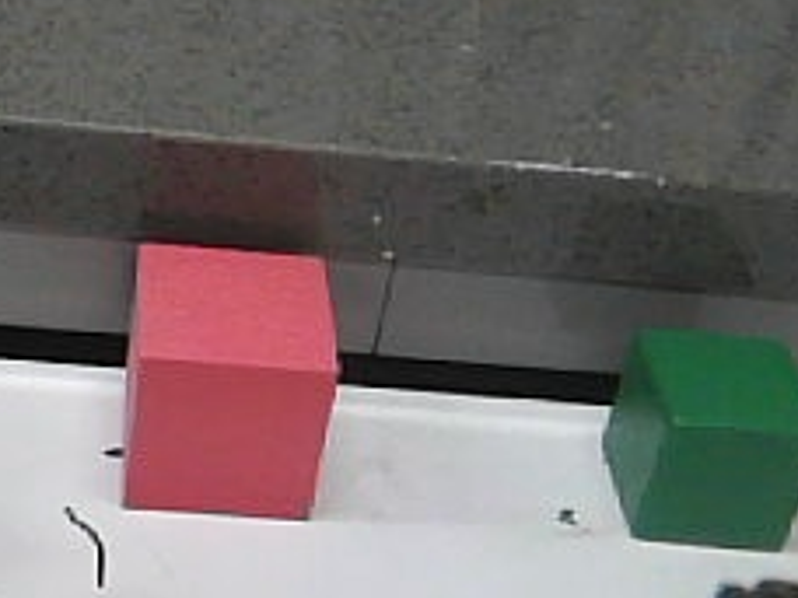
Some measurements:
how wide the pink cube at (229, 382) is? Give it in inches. 2.4
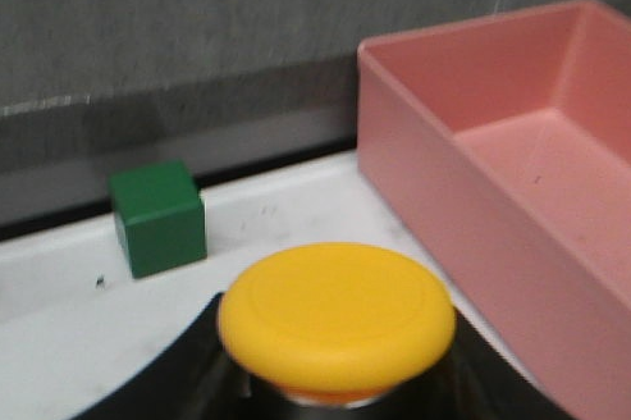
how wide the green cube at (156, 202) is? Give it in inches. 2.0
